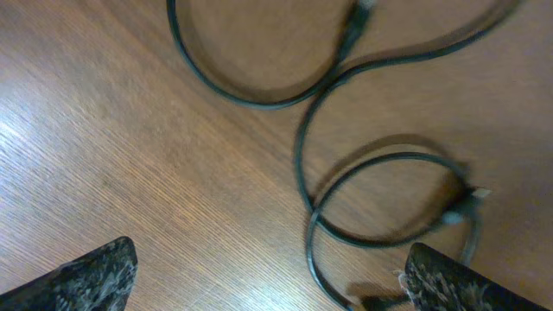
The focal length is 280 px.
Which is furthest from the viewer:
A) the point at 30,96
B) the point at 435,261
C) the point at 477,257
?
the point at 477,257

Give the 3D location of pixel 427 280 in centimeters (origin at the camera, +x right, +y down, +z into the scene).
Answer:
(4.5, 3.8, 8.4)

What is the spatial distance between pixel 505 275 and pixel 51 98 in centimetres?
40.9

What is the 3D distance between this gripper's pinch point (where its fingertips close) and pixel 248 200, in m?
0.129

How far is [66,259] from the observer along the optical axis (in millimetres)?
215

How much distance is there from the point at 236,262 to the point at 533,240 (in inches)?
10.78

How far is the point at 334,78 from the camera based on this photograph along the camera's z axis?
0.212 meters

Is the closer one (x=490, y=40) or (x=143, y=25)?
(x=143, y=25)

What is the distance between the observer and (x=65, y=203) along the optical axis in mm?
207

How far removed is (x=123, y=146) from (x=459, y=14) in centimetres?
27.2

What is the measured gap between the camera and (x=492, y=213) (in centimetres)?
24.9

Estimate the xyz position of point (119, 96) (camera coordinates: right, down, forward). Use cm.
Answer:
(-11.2, -4.3, 19.8)

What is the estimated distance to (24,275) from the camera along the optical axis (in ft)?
0.702

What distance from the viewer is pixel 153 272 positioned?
0.224 m

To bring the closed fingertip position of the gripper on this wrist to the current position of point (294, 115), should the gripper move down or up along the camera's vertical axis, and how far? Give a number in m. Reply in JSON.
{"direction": "up", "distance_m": 0.065}

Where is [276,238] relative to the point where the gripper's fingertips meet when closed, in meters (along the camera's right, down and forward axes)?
(0.001, 0.034, 0.135)

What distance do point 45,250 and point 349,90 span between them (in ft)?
0.862

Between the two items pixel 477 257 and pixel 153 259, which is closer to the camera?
pixel 153 259

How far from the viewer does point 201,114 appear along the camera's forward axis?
0.206m

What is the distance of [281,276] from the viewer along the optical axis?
23.7cm

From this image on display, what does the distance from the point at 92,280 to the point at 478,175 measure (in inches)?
10.97

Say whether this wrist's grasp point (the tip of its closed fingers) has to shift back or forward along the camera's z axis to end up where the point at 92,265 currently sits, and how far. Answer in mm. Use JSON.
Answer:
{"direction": "back", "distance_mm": 23}

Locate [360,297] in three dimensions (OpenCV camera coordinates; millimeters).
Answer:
(75, 127, 250)

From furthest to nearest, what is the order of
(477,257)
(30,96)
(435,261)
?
(477,257) → (30,96) → (435,261)

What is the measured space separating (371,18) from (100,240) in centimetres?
26.6

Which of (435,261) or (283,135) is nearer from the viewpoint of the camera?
(435,261)

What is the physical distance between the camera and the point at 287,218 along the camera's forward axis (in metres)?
0.228
